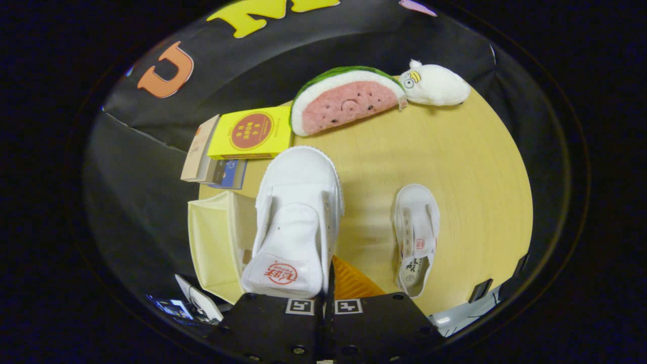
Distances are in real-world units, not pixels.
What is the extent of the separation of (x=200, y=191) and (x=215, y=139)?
33.6cm

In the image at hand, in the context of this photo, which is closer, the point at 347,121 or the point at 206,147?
the point at 347,121

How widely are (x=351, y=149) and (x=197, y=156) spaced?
0.502m

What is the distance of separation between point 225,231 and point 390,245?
0.434 m

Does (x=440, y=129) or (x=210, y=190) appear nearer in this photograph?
(x=440, y=129)

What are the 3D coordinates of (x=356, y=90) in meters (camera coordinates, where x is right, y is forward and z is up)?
(0.060, 0.285, 0.230)

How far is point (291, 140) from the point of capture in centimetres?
42.1

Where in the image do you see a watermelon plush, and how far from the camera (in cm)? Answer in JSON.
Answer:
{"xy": [343, 101], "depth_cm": 30.4}

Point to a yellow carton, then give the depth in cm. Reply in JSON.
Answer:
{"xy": [252, 132], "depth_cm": 39.9}

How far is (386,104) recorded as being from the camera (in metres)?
0.322

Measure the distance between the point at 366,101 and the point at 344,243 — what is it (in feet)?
1.151

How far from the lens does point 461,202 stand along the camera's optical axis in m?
0.251

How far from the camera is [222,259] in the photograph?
1.124ft

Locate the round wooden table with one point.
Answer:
[470, 167]

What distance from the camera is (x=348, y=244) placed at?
313 mm

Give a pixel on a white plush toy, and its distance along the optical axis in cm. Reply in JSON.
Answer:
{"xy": [437, 85], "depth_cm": 23.8}

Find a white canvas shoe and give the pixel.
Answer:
(298, 217)

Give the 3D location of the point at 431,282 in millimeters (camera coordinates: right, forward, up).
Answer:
(210, 217, -225)

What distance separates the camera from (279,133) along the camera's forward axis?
1.309 ft

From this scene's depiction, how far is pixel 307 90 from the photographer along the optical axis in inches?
11.68

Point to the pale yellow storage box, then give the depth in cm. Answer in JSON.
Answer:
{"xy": [215, 242], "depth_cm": 33.9}

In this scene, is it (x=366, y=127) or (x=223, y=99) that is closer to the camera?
(x=366, y=127)

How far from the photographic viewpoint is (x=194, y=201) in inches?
11.30
